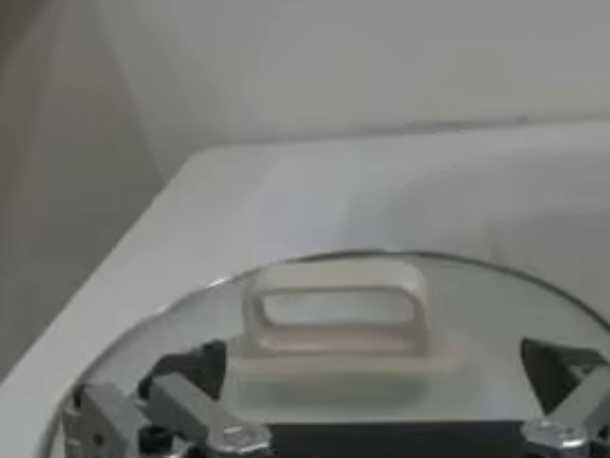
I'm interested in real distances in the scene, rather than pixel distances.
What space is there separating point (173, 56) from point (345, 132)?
0.611 feet

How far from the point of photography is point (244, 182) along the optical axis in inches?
25.46

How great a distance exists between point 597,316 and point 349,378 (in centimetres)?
13.8

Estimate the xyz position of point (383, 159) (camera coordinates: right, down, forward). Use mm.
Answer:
(71, -63, 657)

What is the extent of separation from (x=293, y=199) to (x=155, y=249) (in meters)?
0.119

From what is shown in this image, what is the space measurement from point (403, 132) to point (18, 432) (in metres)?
0.461

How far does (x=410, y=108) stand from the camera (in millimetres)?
710

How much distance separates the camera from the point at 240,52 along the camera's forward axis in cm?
71.2

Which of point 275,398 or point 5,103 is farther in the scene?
point 5,103

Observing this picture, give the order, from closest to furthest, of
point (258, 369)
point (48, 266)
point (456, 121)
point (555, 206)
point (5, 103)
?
point (258, 369)
point (555, 206)
point (456, 121)
point (5, 103)
point (48, 266)

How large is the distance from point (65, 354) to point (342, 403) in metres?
0.175

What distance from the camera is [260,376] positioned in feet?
1.215

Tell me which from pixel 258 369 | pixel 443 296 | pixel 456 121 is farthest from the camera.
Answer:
pixel 456 121

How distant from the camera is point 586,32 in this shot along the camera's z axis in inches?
25.72

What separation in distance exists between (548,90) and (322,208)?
269 mm

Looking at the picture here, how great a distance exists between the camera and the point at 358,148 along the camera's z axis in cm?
69.0

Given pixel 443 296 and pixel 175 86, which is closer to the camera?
pixel 443 296

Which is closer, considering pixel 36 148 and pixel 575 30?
pixel 575 30

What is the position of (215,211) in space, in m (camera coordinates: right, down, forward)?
(-0.071, -0.015, 0.596)

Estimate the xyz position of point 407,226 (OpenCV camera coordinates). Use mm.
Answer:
(74, -2, 527)

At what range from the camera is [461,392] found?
0.354m

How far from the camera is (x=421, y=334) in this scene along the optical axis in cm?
33.0

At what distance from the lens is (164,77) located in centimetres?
73.3
